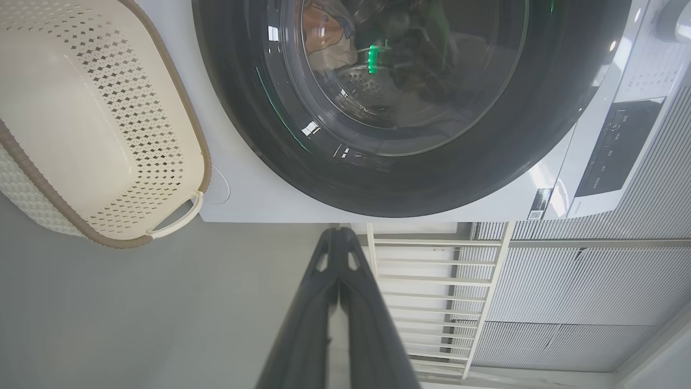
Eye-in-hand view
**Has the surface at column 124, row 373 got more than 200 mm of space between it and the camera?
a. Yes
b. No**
a

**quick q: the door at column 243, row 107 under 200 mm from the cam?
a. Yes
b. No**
b

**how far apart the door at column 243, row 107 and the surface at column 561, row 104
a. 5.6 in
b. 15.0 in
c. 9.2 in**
b

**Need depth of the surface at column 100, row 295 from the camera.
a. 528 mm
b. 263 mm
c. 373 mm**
c

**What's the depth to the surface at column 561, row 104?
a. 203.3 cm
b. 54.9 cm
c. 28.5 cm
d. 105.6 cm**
c

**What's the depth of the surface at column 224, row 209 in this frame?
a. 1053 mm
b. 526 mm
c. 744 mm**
b

